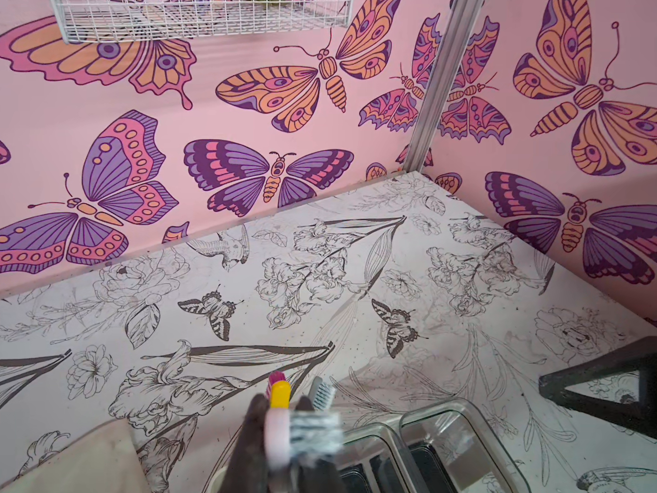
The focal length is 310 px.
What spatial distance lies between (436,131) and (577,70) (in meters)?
0.267

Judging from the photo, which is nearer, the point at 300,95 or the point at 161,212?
the point at 161,212

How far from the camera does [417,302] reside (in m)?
0.516

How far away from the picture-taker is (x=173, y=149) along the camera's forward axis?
0.463m

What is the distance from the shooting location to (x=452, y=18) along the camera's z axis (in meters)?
0.656

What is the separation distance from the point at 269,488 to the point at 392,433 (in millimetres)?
222

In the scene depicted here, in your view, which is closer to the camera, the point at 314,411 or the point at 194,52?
the point at 314,411

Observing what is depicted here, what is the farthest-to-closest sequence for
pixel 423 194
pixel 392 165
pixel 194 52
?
pixel 392 165 > pixel 423 194 > pixel 194 52

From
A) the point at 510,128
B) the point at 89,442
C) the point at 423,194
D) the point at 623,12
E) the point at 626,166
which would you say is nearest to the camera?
the point at 89,442

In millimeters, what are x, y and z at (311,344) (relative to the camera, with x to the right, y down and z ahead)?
(-27, 124, 430)

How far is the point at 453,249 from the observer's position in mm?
621

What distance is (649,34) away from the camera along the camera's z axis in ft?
1.610

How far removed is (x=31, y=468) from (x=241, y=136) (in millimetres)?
481

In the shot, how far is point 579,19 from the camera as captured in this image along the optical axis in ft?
1.761

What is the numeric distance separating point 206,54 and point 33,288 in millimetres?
413

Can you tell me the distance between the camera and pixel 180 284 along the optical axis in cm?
46.2

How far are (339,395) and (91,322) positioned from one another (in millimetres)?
343

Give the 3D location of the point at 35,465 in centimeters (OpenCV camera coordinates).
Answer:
(-29.1, 20.5, 27.8)

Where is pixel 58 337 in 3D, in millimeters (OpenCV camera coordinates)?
(-355, 112, 367)

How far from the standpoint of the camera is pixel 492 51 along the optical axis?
25.30 inches

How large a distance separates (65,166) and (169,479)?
39.2 centimetres

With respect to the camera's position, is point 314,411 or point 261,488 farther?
point 314,411

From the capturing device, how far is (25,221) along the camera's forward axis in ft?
1.269
